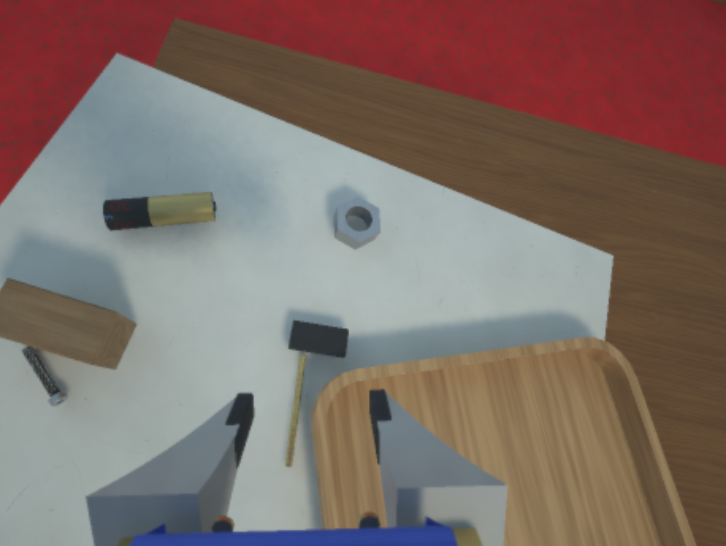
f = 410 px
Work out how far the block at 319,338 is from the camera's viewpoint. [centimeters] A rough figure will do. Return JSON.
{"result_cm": 28}

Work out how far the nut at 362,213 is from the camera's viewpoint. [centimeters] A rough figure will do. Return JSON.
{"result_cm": 31}

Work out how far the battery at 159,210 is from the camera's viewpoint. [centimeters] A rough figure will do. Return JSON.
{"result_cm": 27}

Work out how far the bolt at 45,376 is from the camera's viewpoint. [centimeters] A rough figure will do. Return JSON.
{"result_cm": 23}

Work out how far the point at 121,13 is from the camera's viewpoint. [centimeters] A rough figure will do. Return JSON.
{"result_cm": 105}

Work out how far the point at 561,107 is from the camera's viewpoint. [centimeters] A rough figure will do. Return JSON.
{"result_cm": 130}

